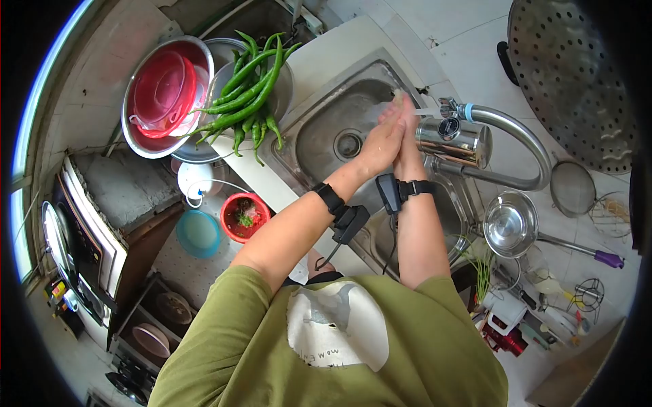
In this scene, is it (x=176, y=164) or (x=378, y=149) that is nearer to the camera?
(x=378, y=149)

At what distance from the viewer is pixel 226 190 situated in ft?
3.904

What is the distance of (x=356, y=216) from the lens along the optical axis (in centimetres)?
33.4

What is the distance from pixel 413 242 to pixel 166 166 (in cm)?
133.2

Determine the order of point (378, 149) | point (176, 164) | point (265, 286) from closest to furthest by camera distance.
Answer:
point (265, 286)
point (378, 149)
point (176, 164)

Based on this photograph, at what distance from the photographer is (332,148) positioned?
0.627m

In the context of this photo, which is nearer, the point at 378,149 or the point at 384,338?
the point at 384,338

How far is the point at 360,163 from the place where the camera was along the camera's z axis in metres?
0.332

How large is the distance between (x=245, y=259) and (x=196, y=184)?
0.793 metres

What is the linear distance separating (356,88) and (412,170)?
0.339m

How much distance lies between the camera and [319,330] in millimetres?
212

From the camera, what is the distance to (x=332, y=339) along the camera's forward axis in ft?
0.648

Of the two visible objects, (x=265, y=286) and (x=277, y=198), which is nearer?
(x=265, y=286)

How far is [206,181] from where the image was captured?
0.845 metres

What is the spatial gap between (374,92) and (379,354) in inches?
23.30

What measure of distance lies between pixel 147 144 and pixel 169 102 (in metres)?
0.171

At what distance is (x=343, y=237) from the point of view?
1.066 ft

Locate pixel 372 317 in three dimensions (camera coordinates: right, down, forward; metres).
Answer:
(0.058, 0.156, 0.253)

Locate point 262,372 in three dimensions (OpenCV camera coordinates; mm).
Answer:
(-61, 153, 134)

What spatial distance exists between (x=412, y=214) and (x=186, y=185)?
97.1 cm

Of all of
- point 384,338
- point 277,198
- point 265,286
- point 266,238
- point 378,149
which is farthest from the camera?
point 277,198

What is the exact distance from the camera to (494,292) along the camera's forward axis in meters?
0.759

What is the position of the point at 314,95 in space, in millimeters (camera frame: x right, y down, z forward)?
(-36, -237, 415)
